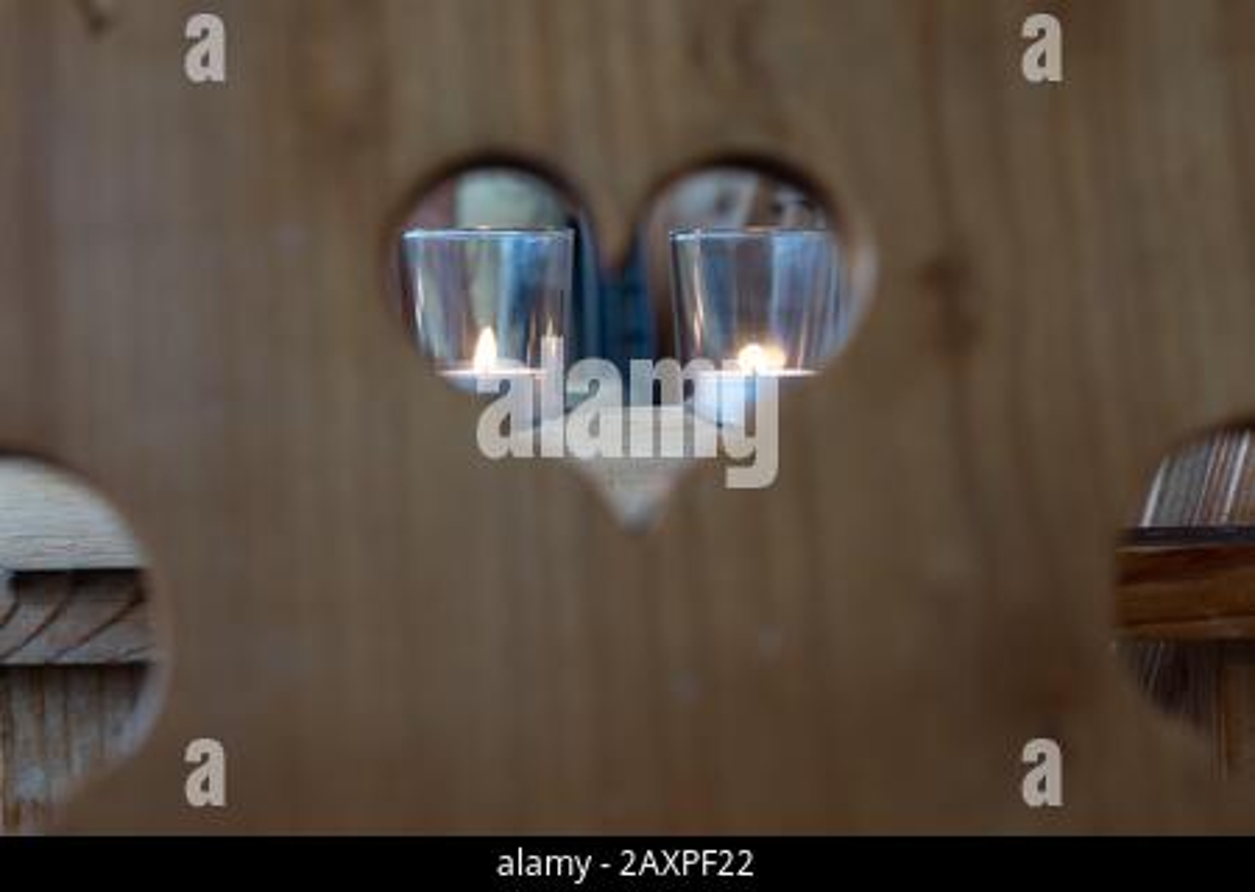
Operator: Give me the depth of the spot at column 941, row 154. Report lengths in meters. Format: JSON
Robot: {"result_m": 0.589}
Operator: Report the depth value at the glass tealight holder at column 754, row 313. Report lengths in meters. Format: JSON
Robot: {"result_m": 0.908}
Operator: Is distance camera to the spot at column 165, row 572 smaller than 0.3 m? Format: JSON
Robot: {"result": false}
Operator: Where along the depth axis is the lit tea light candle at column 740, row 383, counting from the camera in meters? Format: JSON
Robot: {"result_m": 0.862}
